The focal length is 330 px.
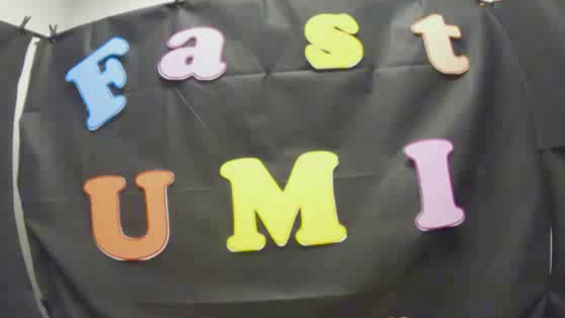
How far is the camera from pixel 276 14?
44.09 inches

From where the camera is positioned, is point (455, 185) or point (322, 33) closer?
point (455, 185)

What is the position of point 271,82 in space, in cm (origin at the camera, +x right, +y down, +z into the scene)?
(-3.7, -29.3, 105.9)

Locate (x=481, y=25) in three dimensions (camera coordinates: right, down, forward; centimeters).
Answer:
(78.3, -66.0, 103.6)

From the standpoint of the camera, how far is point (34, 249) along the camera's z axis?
0.906m

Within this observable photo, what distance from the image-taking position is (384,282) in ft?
2.833

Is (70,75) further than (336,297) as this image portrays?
Yes

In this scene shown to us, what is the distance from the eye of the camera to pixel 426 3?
109.3cm

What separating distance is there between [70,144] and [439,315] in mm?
1462

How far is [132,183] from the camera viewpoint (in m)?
0.990

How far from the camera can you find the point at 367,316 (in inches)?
33.05

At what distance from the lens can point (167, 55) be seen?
1113 mm

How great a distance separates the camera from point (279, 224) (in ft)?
3.101

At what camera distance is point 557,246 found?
2.538ft

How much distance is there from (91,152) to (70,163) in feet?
0.345

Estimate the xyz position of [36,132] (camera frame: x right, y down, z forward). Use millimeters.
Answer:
(-998, -168, 1042)

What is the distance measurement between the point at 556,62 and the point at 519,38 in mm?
227

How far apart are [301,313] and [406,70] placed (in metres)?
0.965

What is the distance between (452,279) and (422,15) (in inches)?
43.77

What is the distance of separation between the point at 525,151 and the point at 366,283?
75.7 cm
